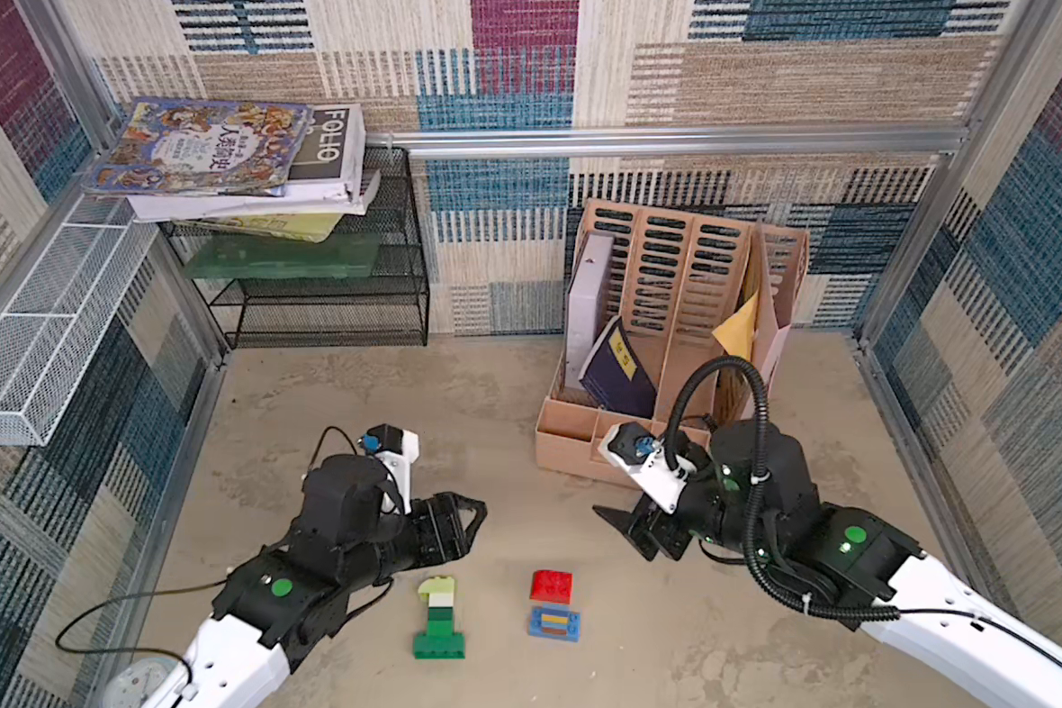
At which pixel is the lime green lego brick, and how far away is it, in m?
(430, 586), 0.909 m
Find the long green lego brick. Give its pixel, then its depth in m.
(427, 647), 0.866 m
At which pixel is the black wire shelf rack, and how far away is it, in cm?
(270, 288), 116.9 cm
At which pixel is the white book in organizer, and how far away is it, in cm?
(590, 290), 99.7 cm
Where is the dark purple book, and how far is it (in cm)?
(615, 375), 104.3 cm
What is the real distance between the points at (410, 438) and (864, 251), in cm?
86.5
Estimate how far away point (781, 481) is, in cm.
52.6
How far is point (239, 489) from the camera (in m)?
1.039
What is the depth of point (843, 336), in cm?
124.5
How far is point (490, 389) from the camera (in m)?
1.162
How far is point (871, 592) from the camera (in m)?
0.493
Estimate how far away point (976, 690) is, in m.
0.473
